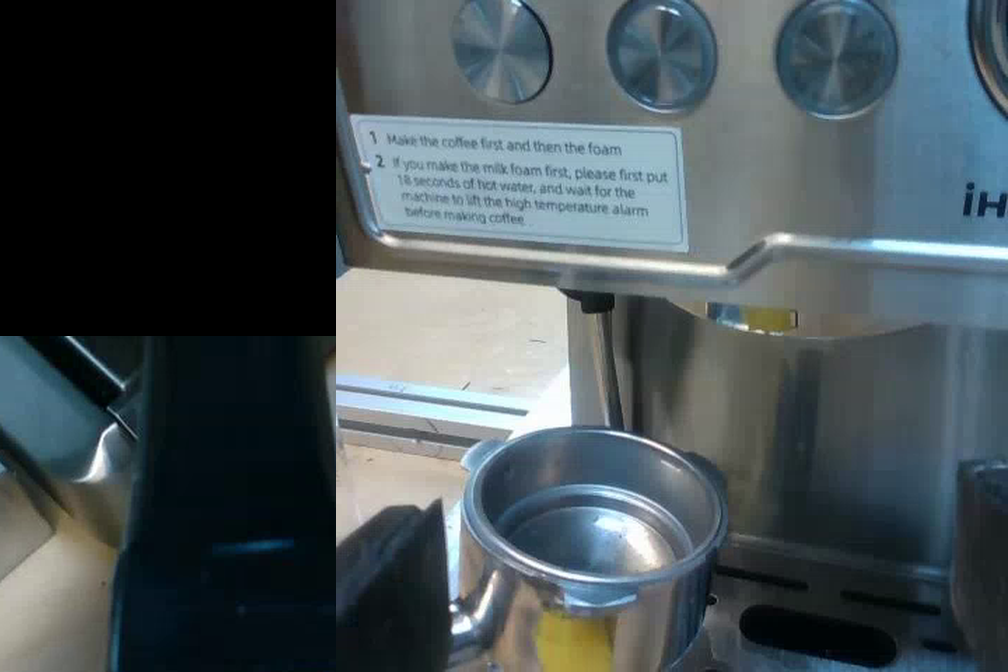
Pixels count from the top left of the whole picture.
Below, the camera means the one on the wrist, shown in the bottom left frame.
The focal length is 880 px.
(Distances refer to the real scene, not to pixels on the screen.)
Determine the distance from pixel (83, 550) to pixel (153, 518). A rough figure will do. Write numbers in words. two hundred two millimetres
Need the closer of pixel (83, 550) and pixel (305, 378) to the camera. pixel (305, 378)
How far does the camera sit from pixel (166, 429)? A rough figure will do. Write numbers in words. ninety-five millimetres
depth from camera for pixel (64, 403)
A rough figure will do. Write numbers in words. two hundred forty-six millimetres
